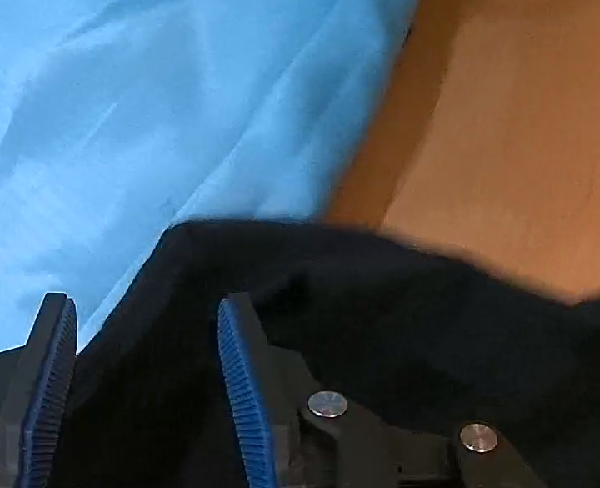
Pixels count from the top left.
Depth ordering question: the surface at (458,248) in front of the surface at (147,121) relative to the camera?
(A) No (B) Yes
(A) No
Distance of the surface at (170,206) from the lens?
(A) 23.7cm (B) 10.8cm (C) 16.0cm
(C) 16.0cm
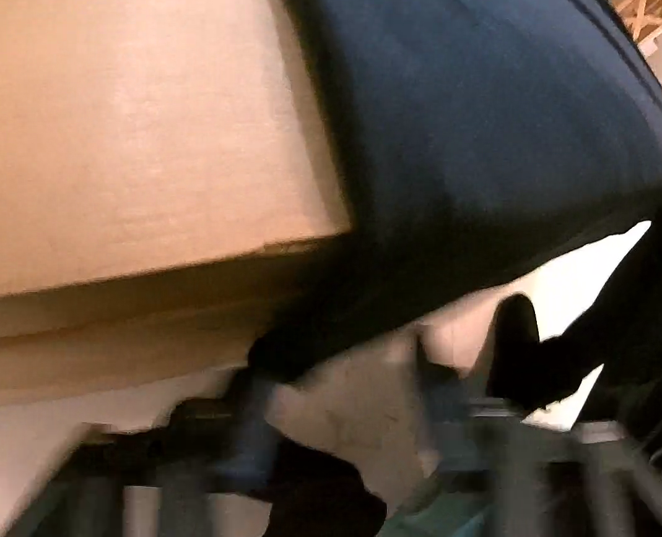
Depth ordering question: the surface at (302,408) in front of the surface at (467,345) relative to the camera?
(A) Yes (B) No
(A) Yes
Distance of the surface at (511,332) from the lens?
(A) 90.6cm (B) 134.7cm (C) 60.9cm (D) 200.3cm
(C) 60.9cm
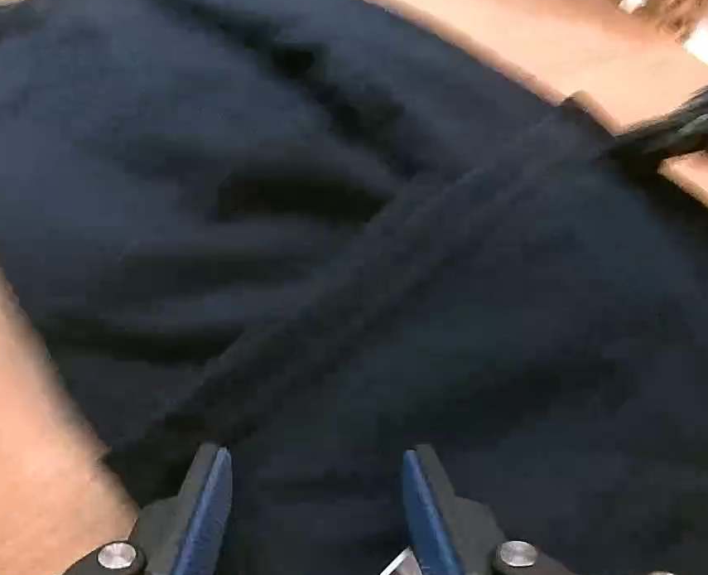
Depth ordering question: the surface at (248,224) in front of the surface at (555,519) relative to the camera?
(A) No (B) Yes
(A) No
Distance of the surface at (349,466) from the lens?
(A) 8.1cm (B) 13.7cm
(B) 13.7cm
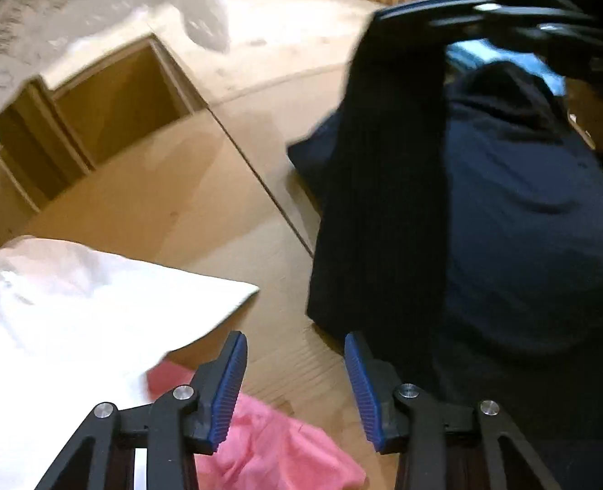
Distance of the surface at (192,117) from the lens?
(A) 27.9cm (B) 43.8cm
(A) 27.9cm
